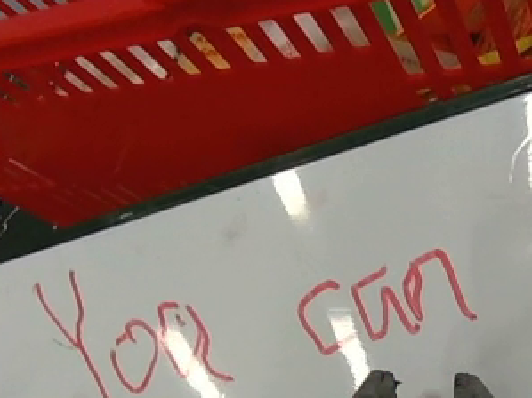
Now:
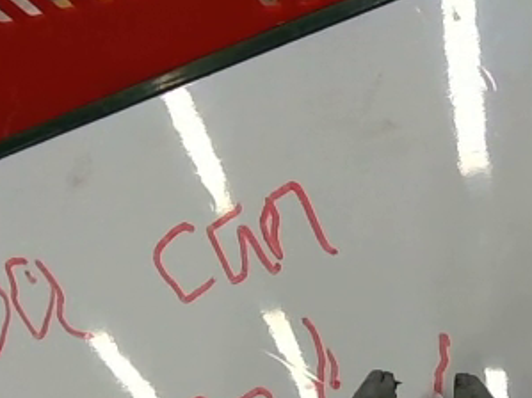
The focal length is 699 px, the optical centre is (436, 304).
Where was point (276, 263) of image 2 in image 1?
[416, 324]
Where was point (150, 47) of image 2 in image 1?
[293, 105]
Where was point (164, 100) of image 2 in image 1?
[320, 165]
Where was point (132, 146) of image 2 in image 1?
[287, 206]
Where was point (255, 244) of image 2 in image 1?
[397, 304]
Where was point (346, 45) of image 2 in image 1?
[500, 124]
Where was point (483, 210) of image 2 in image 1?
out of view
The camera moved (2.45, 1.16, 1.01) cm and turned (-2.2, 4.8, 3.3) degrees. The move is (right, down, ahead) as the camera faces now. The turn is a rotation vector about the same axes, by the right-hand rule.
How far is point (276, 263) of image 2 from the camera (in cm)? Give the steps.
Same point in image 1: (416, 324)
Lens distortion: small
Corrected for the turn = (416, 324) rotated by (2.2, -4.8, -3.3) degrees = (358, 300)
Disparity in x = 358 - 276 = 82 px
Pixels from centre = 358 - 436 = -78 px
Depth = (focal length × move right - pixels from centre × move ahead) / disparity = (699 × 2.45 - (-78) × 1.01) / 82 = (1712.55 - (-78.78)) / 82 = 1791.33 / 82 = 21.8 cm
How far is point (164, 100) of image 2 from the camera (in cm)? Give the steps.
Same point in image 1: (320, 165)
Lens distortion: small
Corrected for the turn = (320, 165) rotated by (2.2, -4.8, -3.3) degrees = (249, 143)
Disparity in x = 249 - 164 = 85 px
Pixels from centre = 249 - 436 = -187 px
Depth = (focal length × move right - pixels from centre × move ahead) / disparity = (699 × 2.45 - (-187) × 1.01) / 85 = (1712.55 - (-188.87)) / 85 = 1901.42 / 85 = 22.4 cm
